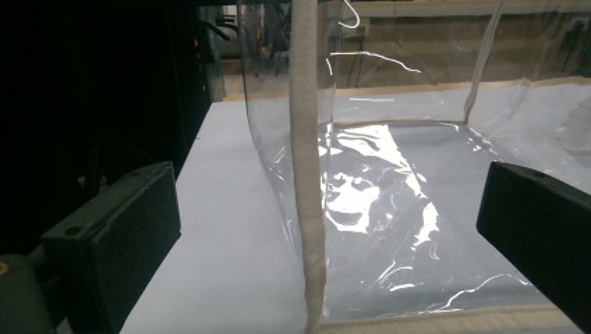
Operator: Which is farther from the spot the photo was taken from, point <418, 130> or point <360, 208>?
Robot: Point <418, 130>
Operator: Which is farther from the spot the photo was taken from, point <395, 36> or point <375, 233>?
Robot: Point <395, 36>
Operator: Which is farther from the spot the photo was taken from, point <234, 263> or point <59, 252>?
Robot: Point <234, 263>
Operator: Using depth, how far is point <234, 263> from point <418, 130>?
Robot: About 27.4 centimeters
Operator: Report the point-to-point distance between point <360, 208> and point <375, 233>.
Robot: About 2.9 centimeters
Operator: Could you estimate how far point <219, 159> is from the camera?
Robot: About 31.2 centimeters
